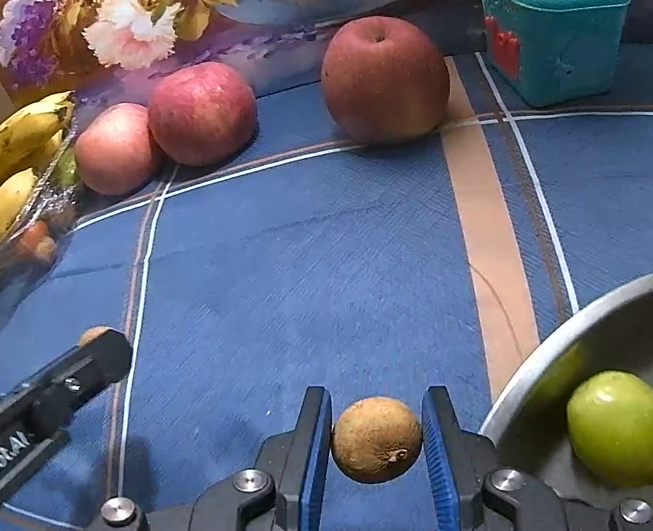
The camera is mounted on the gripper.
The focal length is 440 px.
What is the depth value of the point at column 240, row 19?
0.282m
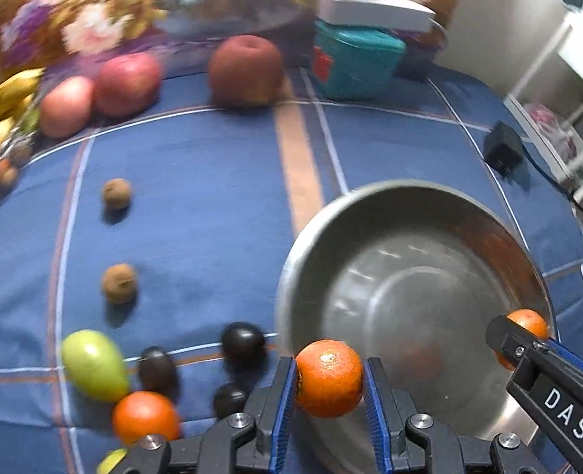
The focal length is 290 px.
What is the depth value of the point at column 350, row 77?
0.274m
